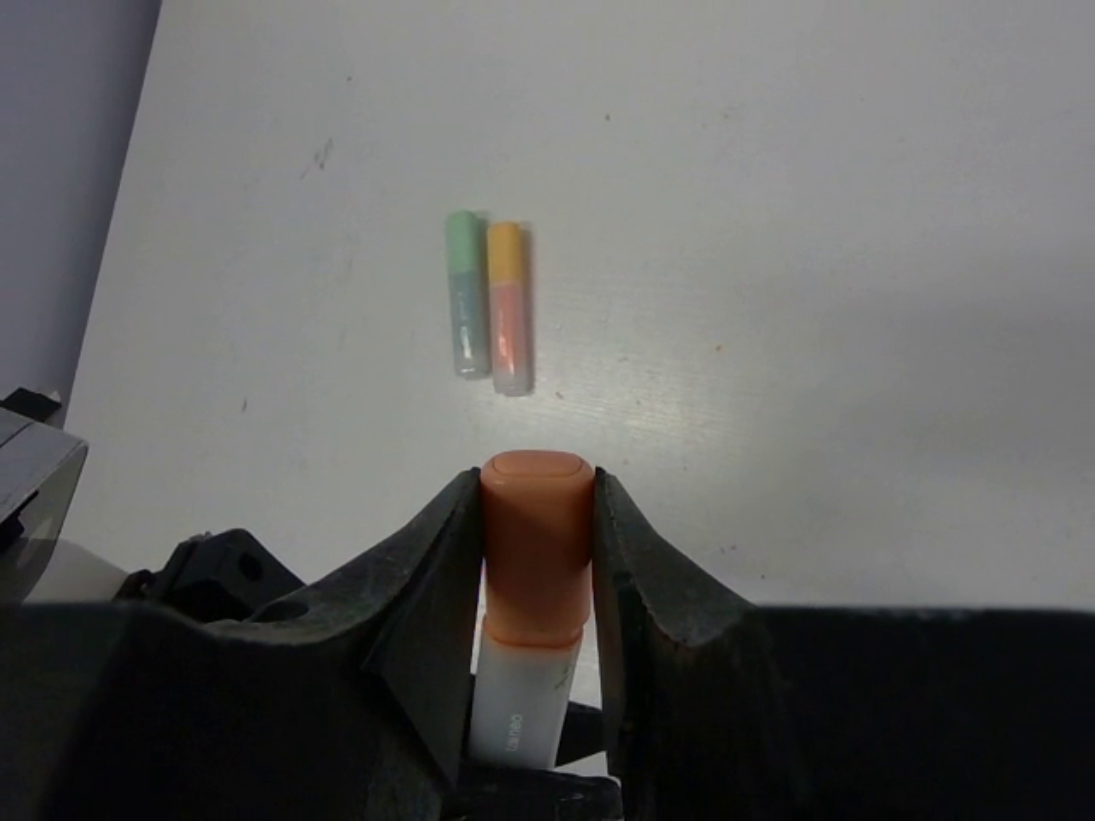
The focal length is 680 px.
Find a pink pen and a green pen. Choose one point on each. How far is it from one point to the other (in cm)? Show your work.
Pink pen: at (507, 277), depth ≈ 45.5 cm
Green pen: at (466, 238), depth ≈ 47.0 cm
Offset across the image ≈ 4.3 cm
Depth offset = 47.0 - 45.5 = 1.5 cm
Distance = √(offset across the image² + depth offset²) = √(4.3² + 1.5²) = 4.6 cm
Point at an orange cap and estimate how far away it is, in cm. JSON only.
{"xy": [538, 491], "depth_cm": 13.5}
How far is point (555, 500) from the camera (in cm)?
13.5
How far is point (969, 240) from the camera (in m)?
0.369
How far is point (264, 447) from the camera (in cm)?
53.6
